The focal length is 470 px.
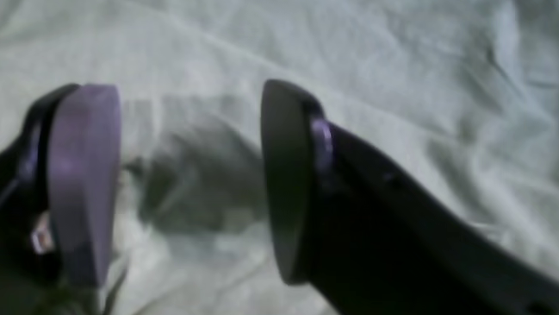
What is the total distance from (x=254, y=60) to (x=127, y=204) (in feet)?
0.251

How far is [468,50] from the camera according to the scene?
223 mm

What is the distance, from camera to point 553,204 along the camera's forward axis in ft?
0.708

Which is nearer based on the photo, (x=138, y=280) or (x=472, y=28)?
(x=138, y=280)

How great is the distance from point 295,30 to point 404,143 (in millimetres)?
63

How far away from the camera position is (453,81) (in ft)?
0.711

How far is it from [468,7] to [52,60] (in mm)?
187

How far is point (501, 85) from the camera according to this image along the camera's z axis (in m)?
0.221

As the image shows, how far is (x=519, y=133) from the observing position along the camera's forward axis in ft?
0.718

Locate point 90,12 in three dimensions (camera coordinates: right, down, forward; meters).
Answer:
(-0.074, -0.057, 0.171)

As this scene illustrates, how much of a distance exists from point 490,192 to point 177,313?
0.132m

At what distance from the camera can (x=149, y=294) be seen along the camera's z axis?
0.510 ft

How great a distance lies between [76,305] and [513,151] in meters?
0.180

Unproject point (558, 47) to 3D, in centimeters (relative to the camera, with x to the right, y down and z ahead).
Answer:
(12.8, -5.3, 24.7)

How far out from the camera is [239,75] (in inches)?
7.35

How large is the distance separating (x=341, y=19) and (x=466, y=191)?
0.279 feet

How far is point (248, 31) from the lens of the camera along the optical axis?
191 millimetres

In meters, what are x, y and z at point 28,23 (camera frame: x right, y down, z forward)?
(-0.094, -0.050, 0.161)

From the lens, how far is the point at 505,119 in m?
0.218
